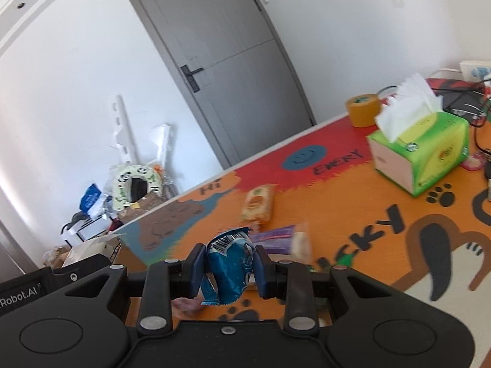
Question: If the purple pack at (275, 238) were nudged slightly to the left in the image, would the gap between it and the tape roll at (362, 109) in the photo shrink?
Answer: no

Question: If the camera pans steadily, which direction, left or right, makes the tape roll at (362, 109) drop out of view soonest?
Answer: left

